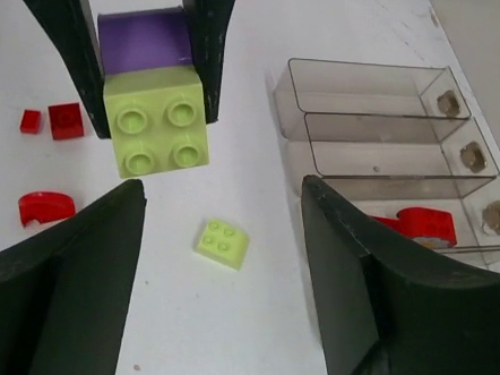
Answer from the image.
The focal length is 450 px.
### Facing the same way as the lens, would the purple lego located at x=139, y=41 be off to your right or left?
left

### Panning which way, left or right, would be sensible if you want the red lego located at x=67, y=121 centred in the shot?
left

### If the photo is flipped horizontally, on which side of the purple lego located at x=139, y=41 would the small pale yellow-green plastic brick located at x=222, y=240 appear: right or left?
left

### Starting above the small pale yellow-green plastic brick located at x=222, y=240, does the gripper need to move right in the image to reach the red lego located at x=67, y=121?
no

